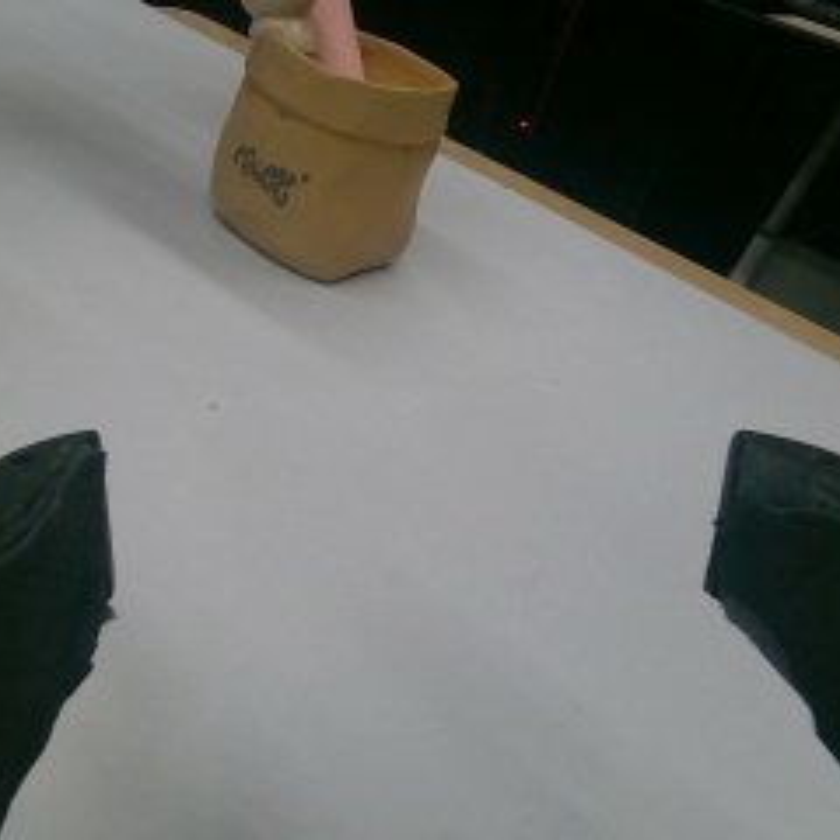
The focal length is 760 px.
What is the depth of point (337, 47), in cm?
28.0
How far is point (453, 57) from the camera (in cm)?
162.9
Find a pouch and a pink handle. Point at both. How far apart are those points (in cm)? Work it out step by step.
Pouch: at (327, 173), depth ~ 27.2 cm
Pink handle: at (337, 36), depth ~ 28.0 cm
Gap in the image plane ~ 5.4 cm
Depth gap = 28.0 - 27.2 = 0.8 cm
Total distance = sqrt(gap in the image plane**2 + depth gap**2) = sqrt(5.4**2 + 0.8**2) = 5.5 cm
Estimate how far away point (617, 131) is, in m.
1.69
